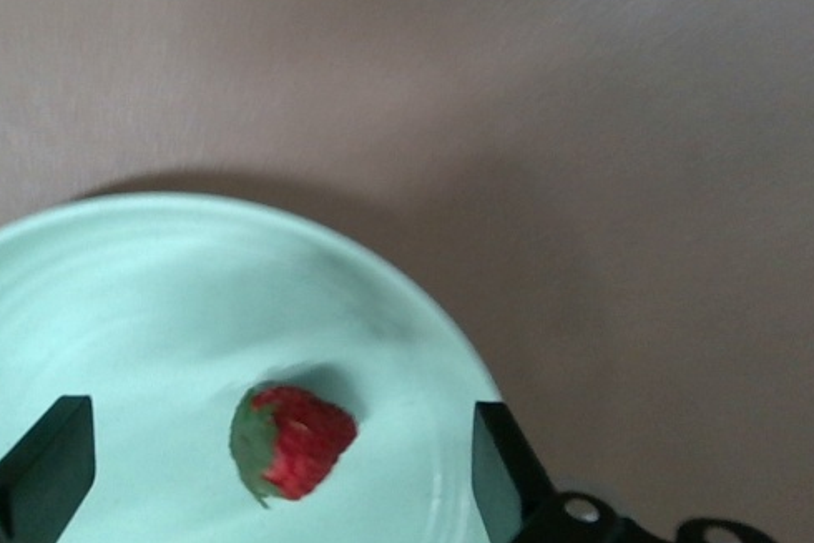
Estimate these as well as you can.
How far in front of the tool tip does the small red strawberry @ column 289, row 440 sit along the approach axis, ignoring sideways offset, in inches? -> 0.5
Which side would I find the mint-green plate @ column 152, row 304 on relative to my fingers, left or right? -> left
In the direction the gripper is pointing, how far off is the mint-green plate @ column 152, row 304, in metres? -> 0.030
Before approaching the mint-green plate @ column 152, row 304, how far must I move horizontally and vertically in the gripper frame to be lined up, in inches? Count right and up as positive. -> (-1.6, 1.1)
